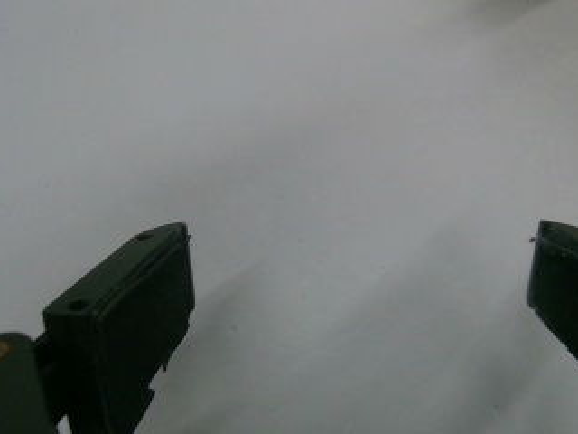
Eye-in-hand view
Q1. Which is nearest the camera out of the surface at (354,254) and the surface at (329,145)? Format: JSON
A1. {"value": "surface at (354,254)"}

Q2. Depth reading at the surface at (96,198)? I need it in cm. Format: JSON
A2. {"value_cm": 13.3}

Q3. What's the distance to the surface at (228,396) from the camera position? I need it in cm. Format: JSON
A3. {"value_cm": 9.9}

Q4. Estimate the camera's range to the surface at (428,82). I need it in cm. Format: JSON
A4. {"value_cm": 16.1}

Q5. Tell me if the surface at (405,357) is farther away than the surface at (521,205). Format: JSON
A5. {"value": false}

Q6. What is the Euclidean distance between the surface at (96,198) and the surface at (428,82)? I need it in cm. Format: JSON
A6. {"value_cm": 13.6}

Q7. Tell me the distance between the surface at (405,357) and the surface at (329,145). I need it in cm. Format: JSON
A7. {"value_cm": 7.8}

